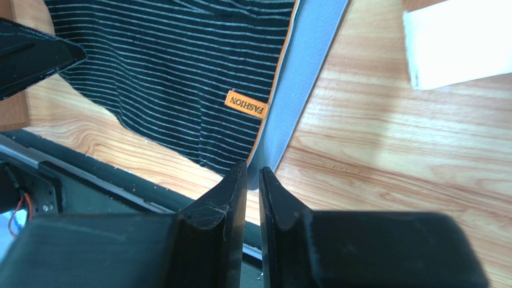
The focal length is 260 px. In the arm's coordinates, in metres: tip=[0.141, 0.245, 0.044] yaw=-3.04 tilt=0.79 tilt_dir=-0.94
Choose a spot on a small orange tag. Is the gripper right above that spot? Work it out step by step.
Small orange tag: pixel (242, 103)
Where the gripper would land: (272, 159)
Offset right in the picture ≈ -0.021 m
Offset up in the picture ≈ 0.037 m
Picture right, in the arm's axes = (cos(yaw), sin(yaw)) = (cos(-3.04), sin(-3.04)) = (-0.995, -0.101)
Picture up, in the arm's axes = (-sin(yaw), cos(yaw)) = (0.101, -0.995)
Move = offset right × picture right + offset up × picture up = -0.021 × (-0.995, -0.101) + 0.037 × (0.101, -0.995) = (0.025, -0.035) m
Goal = tip + move = (0.141, 0.245) + (0.025, -0.035) = (0.166, 0.210) m
Distance to move = √(0.025² + (-0.035)²) = 0.043 m
Lined up (within 0.02 m)? 0.043 ≥ 0.02, so no
